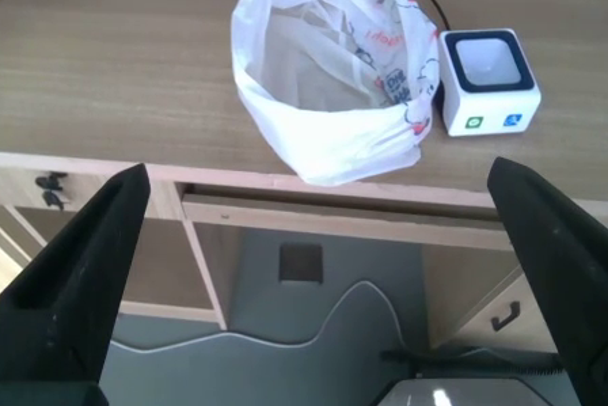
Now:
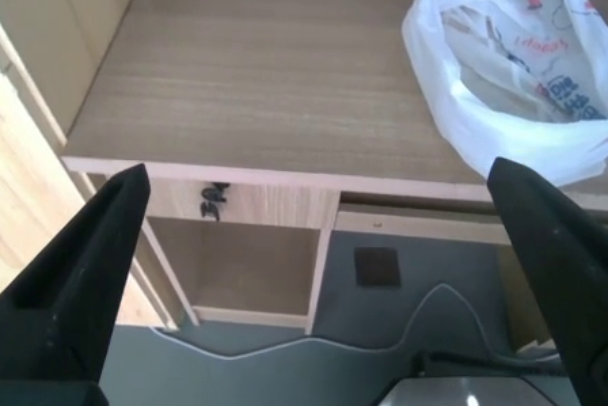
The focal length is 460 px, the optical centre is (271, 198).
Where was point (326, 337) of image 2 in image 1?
[243, 332]
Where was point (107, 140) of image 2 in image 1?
out of view
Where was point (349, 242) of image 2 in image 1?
[275, 238]
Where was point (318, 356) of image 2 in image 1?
[232, 350]
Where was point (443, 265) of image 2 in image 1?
[366, 262]
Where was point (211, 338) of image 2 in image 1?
[122, 331]
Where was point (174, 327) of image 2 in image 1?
hidden
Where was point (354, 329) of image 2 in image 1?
[271, 324]
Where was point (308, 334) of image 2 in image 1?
[224, 329]
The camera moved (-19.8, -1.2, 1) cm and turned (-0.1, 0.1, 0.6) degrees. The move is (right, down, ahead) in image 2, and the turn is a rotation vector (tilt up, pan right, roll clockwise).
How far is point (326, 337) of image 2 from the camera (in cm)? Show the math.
Match in image 1: (243, 332)
Lens distortion: small
Without the rotation = (243, 332) rotated by (0.1, -0.1, -0.6) degrees = (244, 331)
Disparity in x = 244 - 326 = -82 px
Pixels from centre = 244 - 271 = -27 px
Depth = (focal length × move right - pixels from centre × move ahead) / disparity = (460 × (-19.8) - (-27) × 1) / (-82) = (-9108 - (-27)) / (-82) = -9081 / (-82) = 110.7 cm
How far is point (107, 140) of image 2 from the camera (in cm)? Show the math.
Match in image 1: out of view, so can't triangulate
Estimated depth ≈ 51.5 cm
